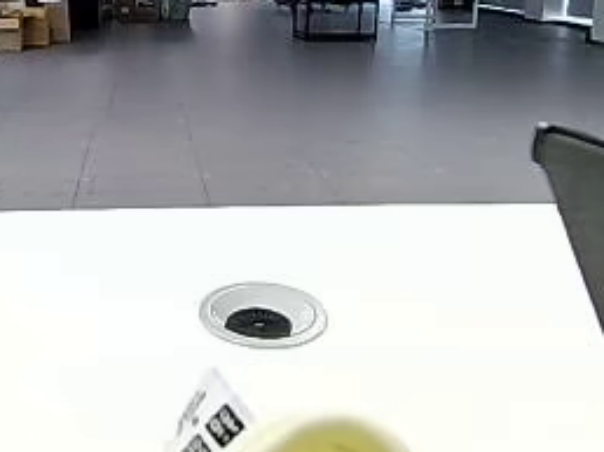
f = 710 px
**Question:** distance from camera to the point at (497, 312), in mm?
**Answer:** I'd estimate 408 millimeters.

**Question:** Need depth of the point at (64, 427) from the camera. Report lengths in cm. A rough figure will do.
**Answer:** 28 centimeters from the camera.

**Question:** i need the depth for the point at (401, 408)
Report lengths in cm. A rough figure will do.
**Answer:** Depth: 31 centimeters.

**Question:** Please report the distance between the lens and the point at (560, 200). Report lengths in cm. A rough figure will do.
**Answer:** The camera is 9 centimeters from the point at (560, 200).

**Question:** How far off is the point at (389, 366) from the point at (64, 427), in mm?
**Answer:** The distance is about 148 millimeters.

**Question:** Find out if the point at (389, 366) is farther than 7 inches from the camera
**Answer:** Yes

